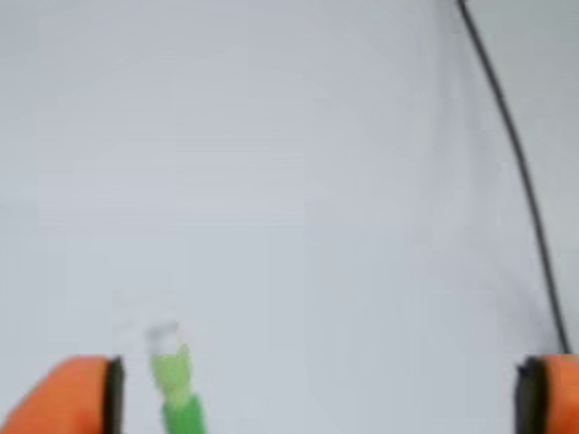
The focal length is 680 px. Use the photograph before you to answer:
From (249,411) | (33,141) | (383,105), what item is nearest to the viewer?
(249,411)

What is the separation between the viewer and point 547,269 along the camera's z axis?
0.56m

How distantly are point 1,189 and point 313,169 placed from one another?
229 millimetres

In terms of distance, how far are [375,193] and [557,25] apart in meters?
0.19

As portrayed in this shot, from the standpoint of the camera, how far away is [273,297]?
0.43m

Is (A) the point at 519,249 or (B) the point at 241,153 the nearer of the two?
(B) the point at 241,153

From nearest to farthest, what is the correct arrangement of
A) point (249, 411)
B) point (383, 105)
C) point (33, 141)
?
1. point (249, 411)
2. point (33, 141)
3. point (383, 105)

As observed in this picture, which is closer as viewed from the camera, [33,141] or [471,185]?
[33,141]

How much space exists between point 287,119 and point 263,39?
0.203 feet

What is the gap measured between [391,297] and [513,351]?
81 mm

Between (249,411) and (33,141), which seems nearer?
(249,411)

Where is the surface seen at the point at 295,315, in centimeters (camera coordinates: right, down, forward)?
(0.3, 6.0, 42.3)

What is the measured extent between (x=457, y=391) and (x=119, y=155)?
0.26 metres

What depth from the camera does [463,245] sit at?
60.3 cm

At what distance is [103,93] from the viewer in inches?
17.21

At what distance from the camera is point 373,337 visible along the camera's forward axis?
0.43m

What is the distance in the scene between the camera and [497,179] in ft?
1.96

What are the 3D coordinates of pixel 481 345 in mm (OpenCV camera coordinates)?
(121, 81, 457)

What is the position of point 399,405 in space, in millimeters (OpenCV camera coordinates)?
(56, 98, 369)

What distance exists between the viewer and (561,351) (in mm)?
480

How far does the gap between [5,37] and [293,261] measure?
0.799 feet

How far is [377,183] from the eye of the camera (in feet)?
1.81

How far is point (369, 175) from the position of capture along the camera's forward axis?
54.6 cm
